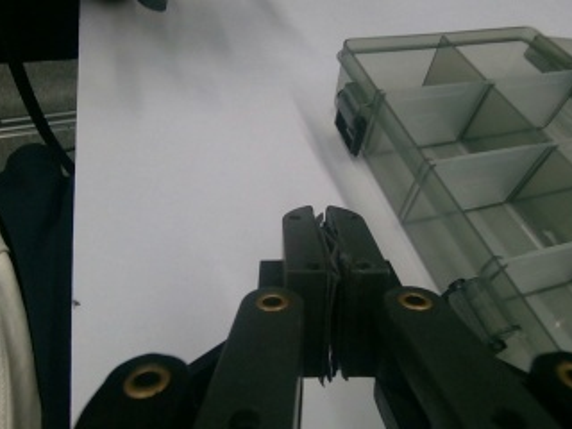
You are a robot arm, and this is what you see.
Identify the one closer to the camera: the spot at pixel 151,285 or the spot at pixel 265,338. spot at pixel 265,338
Identify the one closer to the camera: the spot at pixel 510,267 or the spot at pixel 404,218. spot at pixel 510,267
Identify the one closer to the camera: the spot at pixel 544,320 or the spot at pixel 395,403. spot at pixel 395,403
In this picture, how far from the camera is the spot at pixel 412,108, in mm? Just the number. 198
